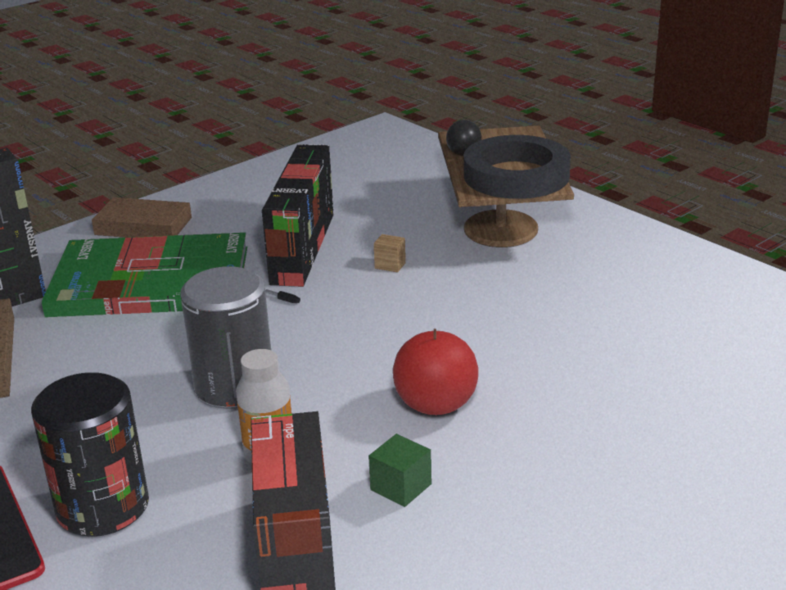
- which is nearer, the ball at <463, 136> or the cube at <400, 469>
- the cube
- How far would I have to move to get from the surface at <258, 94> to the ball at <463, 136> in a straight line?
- 322cm
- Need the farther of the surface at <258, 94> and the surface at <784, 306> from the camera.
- the surface at <258, 94>
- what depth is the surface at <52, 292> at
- 121cm
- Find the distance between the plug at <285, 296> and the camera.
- 121cm
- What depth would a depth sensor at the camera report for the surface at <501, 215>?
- 132cm
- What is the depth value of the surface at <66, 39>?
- 505cm
